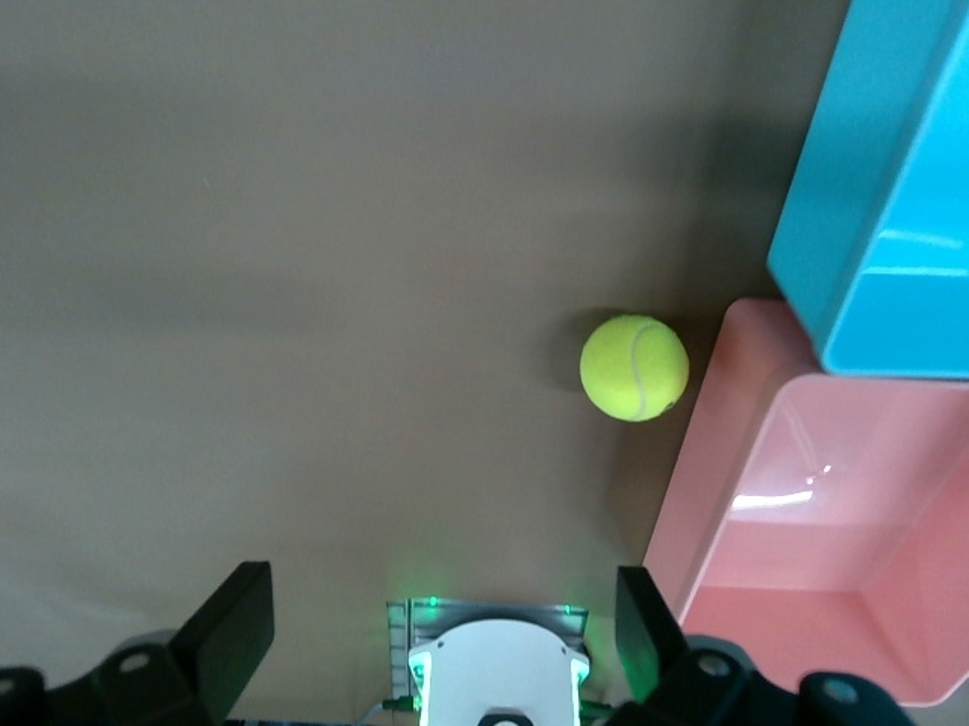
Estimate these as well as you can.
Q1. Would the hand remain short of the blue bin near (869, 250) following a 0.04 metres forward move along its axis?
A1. Yes

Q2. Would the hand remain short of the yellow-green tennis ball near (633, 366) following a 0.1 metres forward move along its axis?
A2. Yes

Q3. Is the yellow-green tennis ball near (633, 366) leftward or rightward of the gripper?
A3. right

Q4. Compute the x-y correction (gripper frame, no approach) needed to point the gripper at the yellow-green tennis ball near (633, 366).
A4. Right by 0.100 metres / up by 0.037 metres

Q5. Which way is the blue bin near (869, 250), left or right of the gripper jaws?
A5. right

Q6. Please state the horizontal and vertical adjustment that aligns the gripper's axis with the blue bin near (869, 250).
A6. Right by 0.177 metres / up by 0.099 metres

